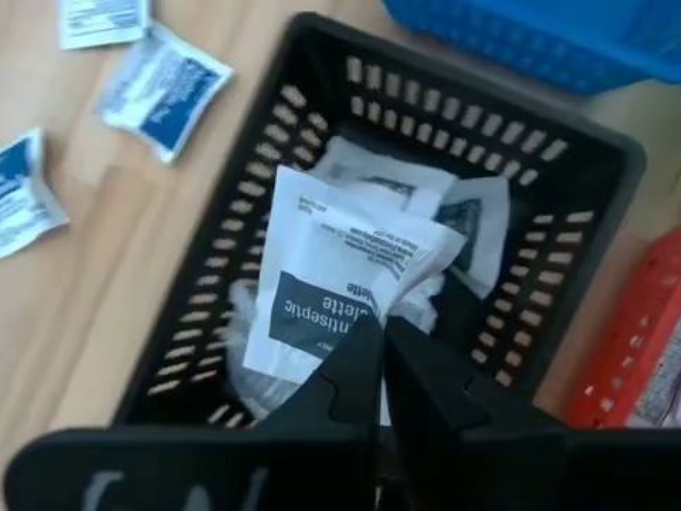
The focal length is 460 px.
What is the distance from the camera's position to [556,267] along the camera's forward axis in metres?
0.140

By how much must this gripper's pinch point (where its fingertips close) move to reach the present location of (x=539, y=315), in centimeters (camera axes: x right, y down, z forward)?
(4.9, -0.2, 2.7)

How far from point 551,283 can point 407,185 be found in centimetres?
5.5

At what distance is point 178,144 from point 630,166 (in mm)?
170

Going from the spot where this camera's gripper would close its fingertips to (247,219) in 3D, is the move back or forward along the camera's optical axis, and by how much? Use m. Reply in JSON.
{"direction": "forward", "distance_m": 0.051}

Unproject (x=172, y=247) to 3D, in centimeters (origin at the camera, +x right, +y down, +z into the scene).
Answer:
(-7.4, -0.3, 20.3)

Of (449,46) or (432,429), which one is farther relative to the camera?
(449,46)

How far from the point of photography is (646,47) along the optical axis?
0.153m

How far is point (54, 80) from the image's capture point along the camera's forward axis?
214 millimetres

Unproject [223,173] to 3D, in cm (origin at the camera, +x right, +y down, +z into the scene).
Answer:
(-3.7, -2.6, 14.6)

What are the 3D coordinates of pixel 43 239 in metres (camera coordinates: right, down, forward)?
(-0.139, -0.008, 0.213)

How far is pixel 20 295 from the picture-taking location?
21.5cm

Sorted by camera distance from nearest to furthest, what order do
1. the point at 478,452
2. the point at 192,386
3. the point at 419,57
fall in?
the point at 478,452 → the point at 419,57 → the point at 192,386

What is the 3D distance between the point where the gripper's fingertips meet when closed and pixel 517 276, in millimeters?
76

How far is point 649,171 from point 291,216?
0.144 meters

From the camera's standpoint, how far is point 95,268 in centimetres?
20.9

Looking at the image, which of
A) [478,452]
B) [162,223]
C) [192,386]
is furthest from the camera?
[162,223]

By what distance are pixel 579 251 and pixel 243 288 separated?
109mm

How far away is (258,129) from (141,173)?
0.087 metres

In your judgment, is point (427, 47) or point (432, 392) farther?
point (427, 47)

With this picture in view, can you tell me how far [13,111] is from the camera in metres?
0.217

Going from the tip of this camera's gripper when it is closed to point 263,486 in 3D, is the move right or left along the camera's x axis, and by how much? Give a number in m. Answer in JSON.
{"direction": "left", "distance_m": 0.017}

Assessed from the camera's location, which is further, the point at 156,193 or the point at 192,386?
the point at 156,193

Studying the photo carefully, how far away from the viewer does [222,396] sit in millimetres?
184

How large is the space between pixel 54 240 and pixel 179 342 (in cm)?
10.4

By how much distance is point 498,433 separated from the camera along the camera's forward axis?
0.057m

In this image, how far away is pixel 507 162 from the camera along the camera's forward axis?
162 mm
